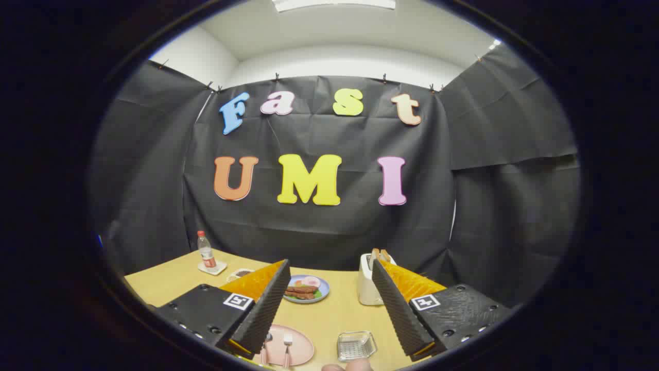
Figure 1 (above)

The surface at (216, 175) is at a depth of 34.1 inches.
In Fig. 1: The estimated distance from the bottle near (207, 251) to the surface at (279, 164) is 25.5 inches.
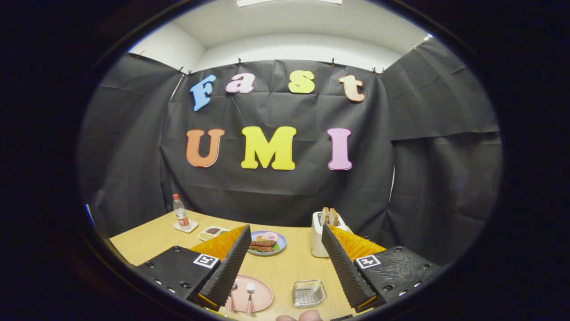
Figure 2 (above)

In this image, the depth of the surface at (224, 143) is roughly 34.5 inches.
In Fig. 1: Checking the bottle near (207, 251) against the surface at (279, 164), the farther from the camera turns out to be the surface at (279, 164).
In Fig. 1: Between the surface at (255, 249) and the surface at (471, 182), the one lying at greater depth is the surface at (255, 249).
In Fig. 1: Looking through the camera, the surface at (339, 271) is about 27.3 inches away.
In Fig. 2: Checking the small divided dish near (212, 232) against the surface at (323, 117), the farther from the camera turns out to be the surface at (323, 117).
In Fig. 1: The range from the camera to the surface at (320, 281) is 22.3 inches.
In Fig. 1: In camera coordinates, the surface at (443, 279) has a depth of 27.1 inches.
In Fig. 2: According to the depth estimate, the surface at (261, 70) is 34.9 inches from the camera.
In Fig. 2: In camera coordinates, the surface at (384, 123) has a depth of 32.3 inches.
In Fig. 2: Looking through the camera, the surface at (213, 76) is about 34.8 inches away.
